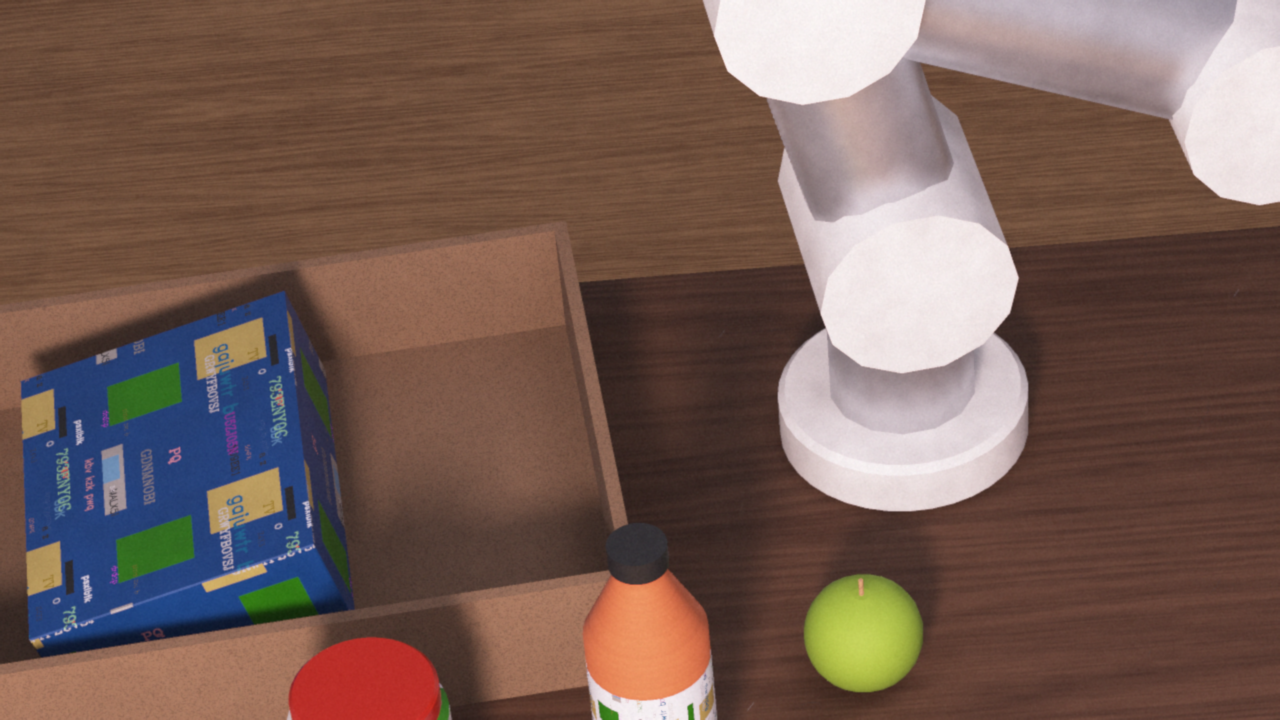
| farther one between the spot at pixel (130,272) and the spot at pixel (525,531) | spot at pixel (130,272) |
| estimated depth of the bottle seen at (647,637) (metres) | 1.9 |
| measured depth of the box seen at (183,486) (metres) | 2.1 |
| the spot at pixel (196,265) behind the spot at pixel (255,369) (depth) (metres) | 1.5 |
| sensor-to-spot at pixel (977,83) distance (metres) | 3.8 |
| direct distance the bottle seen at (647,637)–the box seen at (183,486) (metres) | 0.3 |
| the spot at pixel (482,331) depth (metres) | 2.3 |
